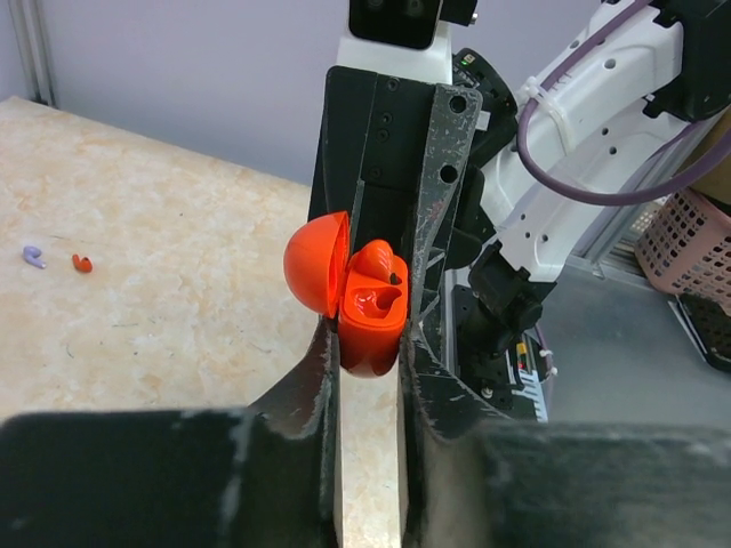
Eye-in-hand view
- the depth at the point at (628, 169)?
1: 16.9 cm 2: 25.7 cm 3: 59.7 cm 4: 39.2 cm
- 4
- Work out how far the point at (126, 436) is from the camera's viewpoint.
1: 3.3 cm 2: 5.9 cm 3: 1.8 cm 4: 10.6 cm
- 1
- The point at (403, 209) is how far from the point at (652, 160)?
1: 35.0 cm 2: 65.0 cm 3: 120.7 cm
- 2
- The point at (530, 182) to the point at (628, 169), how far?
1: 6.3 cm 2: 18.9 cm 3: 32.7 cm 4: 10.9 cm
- 4
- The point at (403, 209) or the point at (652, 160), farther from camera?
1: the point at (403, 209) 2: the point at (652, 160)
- 2
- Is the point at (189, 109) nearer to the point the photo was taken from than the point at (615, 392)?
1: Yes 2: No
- 2
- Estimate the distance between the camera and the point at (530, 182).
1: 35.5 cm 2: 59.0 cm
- 1
